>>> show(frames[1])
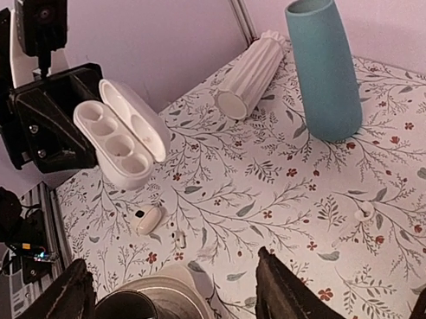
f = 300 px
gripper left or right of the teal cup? Left.
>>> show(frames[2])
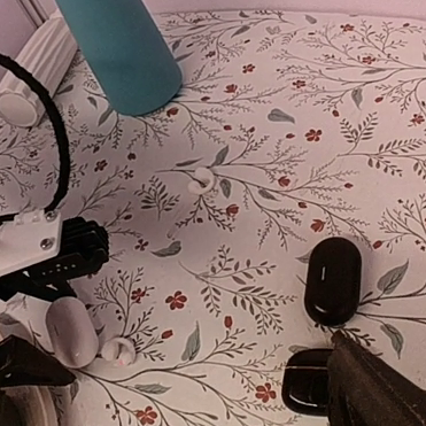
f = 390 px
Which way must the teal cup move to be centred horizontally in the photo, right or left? Right.
